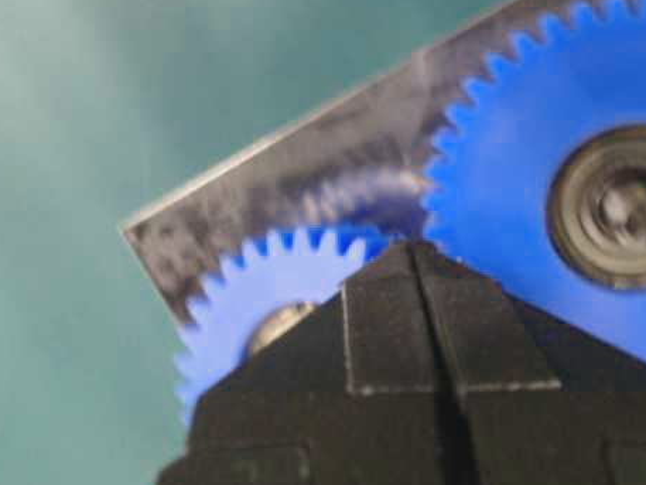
Query: In this picture, how far from the camera is the spot at x=607, y=72 in centimetres?
Result: 17.3
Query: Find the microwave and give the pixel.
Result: Not in the image.
Query: For this image, determine the depth of the small gear at x=246, y=297. Measure in centimetres.
Result: 19.3
